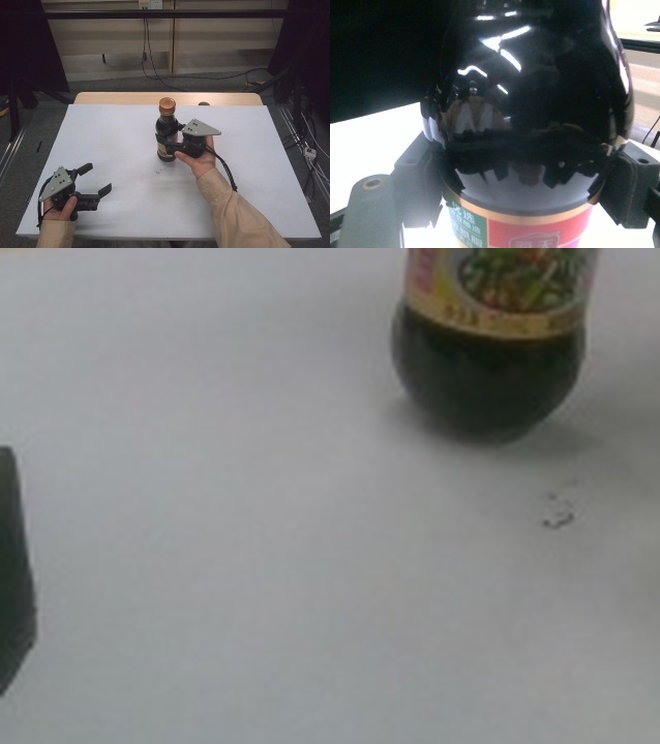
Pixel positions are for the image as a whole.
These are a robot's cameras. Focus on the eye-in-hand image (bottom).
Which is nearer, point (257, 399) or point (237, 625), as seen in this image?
point (237, 625)

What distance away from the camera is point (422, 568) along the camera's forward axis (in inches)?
9.98

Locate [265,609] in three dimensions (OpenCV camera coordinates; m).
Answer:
(-0.016, 0.029, 0.235)

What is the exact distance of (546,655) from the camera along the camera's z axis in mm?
227

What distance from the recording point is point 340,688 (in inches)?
8.43

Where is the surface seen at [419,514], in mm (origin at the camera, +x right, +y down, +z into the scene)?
(27, 5, 275)

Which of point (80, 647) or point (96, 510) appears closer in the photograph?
point (80, 647)

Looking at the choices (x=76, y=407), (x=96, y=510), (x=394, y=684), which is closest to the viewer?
(x=394, y=684)

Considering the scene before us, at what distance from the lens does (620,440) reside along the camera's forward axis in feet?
1.048

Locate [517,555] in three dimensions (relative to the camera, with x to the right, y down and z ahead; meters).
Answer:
(0.055, 0.017, 0.261)

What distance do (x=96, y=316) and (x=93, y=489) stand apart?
13.2 cm

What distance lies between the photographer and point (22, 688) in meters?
0.209

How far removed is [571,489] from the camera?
0.957 ft

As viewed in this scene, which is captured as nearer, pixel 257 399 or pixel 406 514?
pixel 406 514

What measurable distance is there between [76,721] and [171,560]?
5.8 cm

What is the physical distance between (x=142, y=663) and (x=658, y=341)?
28.6 cm

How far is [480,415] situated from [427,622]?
85 mm

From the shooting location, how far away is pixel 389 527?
0.269m

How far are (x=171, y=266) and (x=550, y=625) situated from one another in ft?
0.915

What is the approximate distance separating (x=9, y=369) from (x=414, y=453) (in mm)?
156

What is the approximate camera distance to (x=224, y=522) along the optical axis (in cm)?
26.5

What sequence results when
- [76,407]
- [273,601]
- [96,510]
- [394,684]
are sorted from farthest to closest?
[76,407]
[96,510]
[273,601]
[394,684]

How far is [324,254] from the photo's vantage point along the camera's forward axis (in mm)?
462
